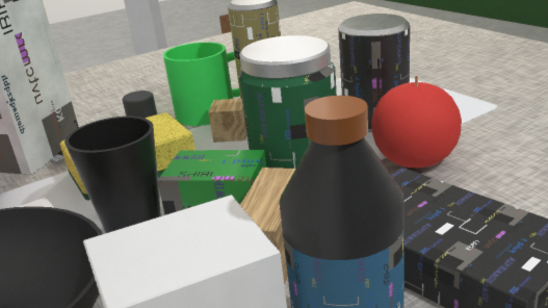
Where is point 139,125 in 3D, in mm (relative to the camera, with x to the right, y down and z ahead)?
(-111, -23, 519)

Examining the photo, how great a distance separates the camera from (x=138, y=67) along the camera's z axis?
0.940m

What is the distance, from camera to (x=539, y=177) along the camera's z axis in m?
0.528

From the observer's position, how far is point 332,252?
28.8cm

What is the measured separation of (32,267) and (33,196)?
152 mm

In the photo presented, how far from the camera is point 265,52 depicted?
0.517m

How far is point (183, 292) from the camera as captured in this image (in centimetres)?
28.6

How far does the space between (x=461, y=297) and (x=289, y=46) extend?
0.854 ft

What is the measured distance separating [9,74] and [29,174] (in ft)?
0.335

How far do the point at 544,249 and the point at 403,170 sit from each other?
14.2 centimetres

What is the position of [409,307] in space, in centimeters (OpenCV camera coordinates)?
(9.0, 10.3, 39.6)

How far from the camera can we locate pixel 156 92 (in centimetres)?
83.2

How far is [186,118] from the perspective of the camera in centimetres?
71.1

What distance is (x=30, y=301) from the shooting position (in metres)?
0.441
